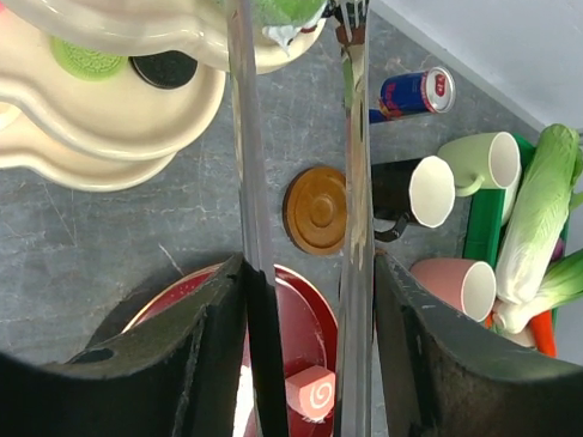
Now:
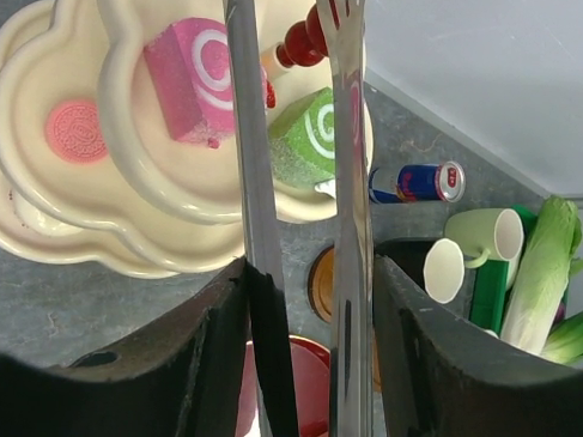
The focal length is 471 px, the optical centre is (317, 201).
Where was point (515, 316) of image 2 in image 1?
[511, 250]
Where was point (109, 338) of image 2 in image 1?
[50, 257]
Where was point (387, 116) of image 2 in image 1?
[370, 30]
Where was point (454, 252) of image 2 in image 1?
[444, 172]
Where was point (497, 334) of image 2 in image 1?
[492, 268]
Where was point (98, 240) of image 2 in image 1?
[30, 143]
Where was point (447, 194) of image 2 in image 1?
[435, 105]
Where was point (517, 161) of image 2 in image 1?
[515, 90]
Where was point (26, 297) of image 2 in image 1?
out of view
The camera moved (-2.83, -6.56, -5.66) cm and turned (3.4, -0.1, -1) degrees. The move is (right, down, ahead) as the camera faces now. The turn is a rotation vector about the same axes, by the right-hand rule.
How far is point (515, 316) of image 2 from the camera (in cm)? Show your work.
Match in image 1: (511, 250)
Lens distortion: small
Without the rotation = (511, 250) rotated by (-3.4, 0.1, 1) degrees = (512, 282)
Disparity in y = 282 - 316 = -34 px
Pixels from centre = 282 - 201 = 81 px
Depth = (focal length * move down - pixels from centre * move ahead) / disparity = (471 * (-6.56) - 81 * (-5.66)) / (-34) = (-3089.76 - (-458.46)) / (-34) = -2631.3 / (-34) = 77.4 cm
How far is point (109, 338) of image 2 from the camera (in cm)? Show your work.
Match in image 1: (50, 257)
Lens distortion: small
Without the rotation = (50, 257) rotated by (-3.4, 0.1, 1) degrees = (48, 281)
Disparity in x = 48 - 109 = -61 px
Pixels from centre = 48 - 317 = -269 px
Depth = (focal length * move right - pixels from centre * move ahead) / disparity = (471 * (-2.83) - (-269) * (-5.66)) / (-61) = (-1332.93 - 1522.54) / (-61) = -2855.47 / (-61) = 46.8 cm
